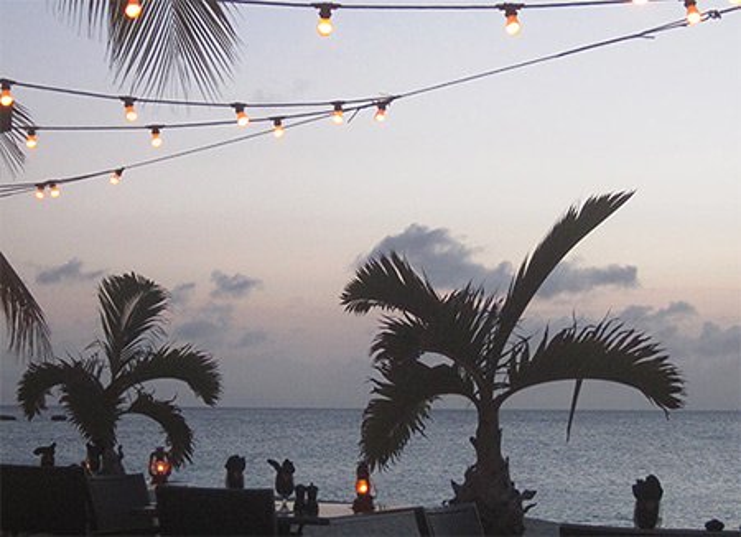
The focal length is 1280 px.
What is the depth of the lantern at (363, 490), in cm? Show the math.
Endpoints: (363, 460), (363, 513)
Real size: about 25.8 cm
Apparent size = 513 - 460 = 53 px
Distance = focal length * real size / apparent size = 1280 * 25.8 / 53 = 623.1 cm
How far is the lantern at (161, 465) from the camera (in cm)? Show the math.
Endpoints: (160, 446), (160, 484)
Real size: about 21.3 cm
Apparent size = 484 - 446 = 38 px
Distance = focal length * real size / apparent size = 1280 * 21.3 / 38 = 717.5 cm
